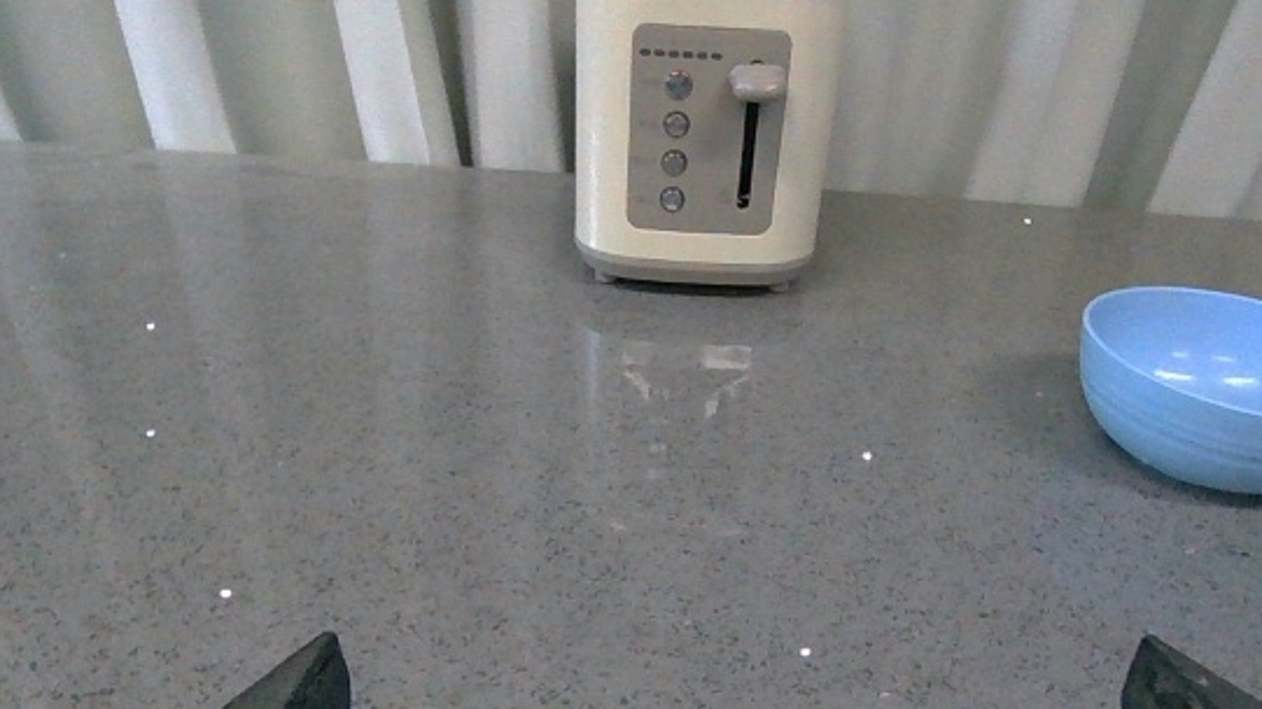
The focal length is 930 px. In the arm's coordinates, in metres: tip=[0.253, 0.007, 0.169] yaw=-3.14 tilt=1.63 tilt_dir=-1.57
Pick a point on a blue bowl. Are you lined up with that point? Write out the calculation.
Blue bowl: pixel (1167, 388)
Where the gripper would land, going straight down: below the image
Error right in the image ≈ 0.204 m
Error up in the image ≈ 0.264 m
Image right, in the arm's axes = (cos(yaw), sin(yaw)) = (cos(-3.14), sin(-3.14)) = (-1.000, -0.002)
Image up, in the arm's axes = (-sin(yaw), cos(yaw)) = (0.002, -1.000)
Move = error right × image right + error up × image up = 0.204 × (-1.000, -0.002) + 0.264 × (0.002, -1.000) = (-0.203, -0.264) m
New position = tip + move = (0.253, 0.007) + (-0.203, -0.264) = (0.050, -0.257) m
Distance to move = √((-0.203)² + (-0.264)²) = 0.333 m
Lined up (within 0.02 m)? 0.333 ≥ 0.02, so no
